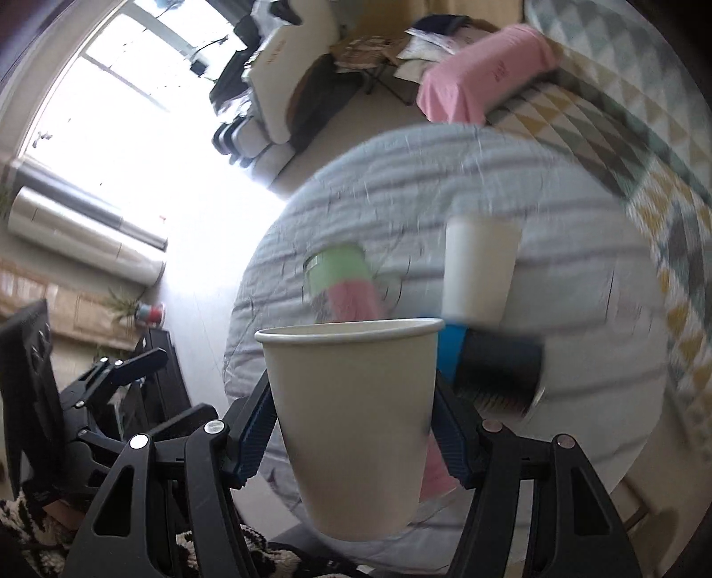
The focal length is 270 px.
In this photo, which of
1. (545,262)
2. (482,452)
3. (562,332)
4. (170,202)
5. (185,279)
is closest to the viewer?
(482,452)

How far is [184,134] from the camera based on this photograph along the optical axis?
1.84 m

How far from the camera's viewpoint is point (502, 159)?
26.0 cm

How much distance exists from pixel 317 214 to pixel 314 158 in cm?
136.4

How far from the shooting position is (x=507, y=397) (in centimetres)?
16.6

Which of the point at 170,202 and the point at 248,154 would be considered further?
the point at 170,202

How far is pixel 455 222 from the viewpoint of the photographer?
0.696 feet

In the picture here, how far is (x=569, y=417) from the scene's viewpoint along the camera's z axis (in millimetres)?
173

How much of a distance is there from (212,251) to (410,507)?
192.7cm

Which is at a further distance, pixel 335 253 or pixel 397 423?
pixel 335 253

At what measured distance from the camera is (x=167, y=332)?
1672 mm

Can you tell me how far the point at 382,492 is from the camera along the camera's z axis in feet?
0.26

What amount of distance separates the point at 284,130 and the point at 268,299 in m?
1.41

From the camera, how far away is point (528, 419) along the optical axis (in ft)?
0.63

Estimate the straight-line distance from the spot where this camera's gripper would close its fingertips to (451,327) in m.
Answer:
0.10

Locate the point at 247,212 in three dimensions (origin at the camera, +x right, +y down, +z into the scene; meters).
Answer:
(-0.671, -0.594, 1.616)

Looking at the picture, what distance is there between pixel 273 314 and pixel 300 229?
12.2cm

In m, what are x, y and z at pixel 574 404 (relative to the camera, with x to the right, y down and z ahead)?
(0.202, 0.090, 0.173)

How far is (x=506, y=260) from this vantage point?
0.646ft

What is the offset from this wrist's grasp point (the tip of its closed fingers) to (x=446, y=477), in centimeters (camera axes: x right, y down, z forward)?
(7.2, 9.7, 4.3)

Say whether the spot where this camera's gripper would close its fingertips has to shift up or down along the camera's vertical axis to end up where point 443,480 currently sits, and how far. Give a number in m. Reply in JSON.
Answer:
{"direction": "down", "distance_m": 0.100}

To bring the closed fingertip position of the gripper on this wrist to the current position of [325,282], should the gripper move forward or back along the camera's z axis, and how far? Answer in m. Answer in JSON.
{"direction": "forward", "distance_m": 0.119}

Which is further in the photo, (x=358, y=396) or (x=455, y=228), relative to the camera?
(x=455, y=228)

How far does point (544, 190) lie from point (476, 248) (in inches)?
5.62

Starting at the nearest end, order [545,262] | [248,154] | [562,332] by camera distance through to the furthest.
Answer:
[562,332] < [545,262] < [248,154]

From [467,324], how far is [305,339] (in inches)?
6.40

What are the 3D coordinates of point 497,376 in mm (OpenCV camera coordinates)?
(103, 51, 169)
